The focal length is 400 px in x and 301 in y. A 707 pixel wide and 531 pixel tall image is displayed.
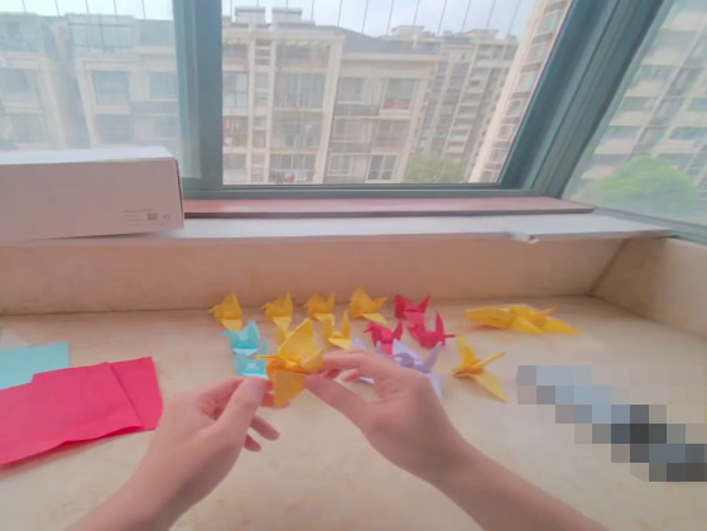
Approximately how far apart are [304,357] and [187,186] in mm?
660

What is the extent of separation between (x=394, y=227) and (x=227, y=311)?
1.169 ft

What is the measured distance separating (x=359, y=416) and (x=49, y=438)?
0.293 metres

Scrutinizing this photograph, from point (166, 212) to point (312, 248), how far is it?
251 mm

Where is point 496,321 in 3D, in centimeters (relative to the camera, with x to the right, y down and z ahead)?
(21.5, 12.1, 71.1)

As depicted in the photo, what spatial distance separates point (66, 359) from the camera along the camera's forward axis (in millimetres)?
423

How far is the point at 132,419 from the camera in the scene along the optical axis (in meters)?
0.347

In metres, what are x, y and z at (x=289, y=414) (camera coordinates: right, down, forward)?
(-0.066, 0.210, 0.408)

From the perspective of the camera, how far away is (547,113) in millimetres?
1033

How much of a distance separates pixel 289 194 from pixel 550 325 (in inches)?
22.11

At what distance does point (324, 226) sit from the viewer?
741 mm

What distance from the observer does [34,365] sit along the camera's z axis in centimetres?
39.8

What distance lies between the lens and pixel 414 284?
29.92 inches

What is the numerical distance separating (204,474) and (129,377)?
267 millimetres

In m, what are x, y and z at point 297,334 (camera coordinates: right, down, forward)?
(-0.045, 0.074, 0.325)

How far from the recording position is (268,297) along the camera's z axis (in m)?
0.665

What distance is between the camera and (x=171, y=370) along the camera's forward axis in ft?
1.456

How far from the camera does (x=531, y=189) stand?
1.077m
